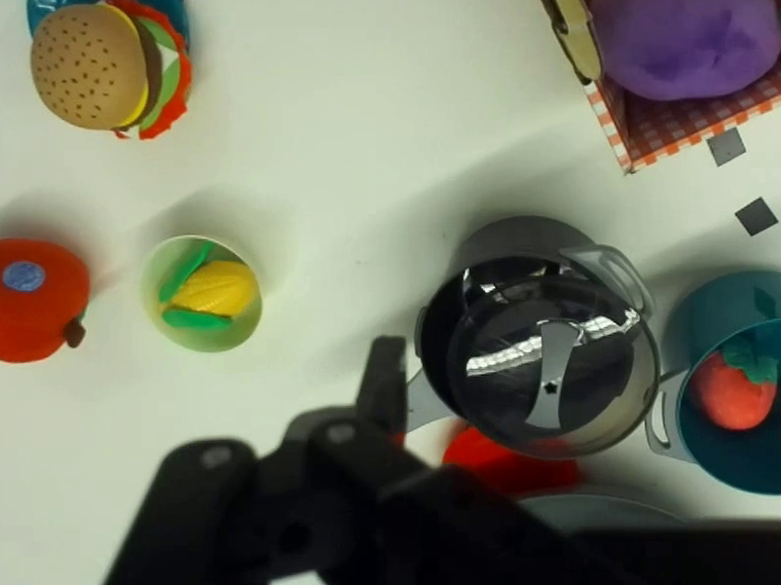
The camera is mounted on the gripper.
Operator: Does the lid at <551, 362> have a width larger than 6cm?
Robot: yep
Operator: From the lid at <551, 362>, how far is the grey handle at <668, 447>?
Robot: My estimate is 9.8cm.
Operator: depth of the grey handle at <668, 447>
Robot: It's roughly 41.0cm from the lens.
